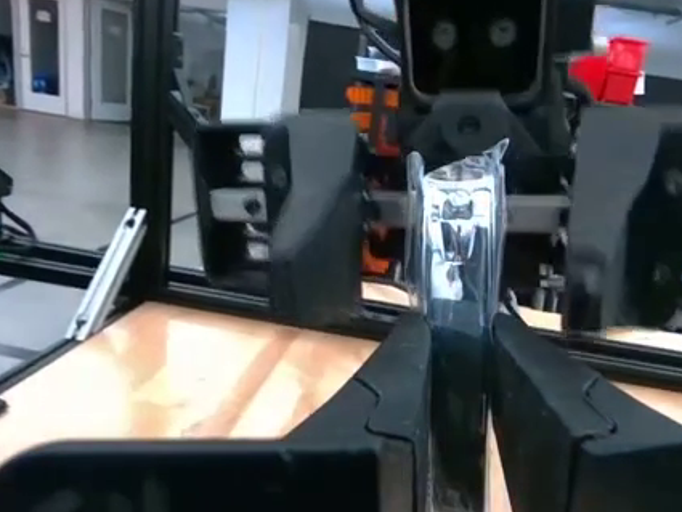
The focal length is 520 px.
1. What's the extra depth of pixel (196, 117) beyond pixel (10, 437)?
18 cm
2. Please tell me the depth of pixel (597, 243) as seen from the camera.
9 cm
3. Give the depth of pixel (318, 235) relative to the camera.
12 cm
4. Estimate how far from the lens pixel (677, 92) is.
419 cm
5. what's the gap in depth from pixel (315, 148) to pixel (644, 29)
401 cm
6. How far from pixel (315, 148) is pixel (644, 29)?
518 cm
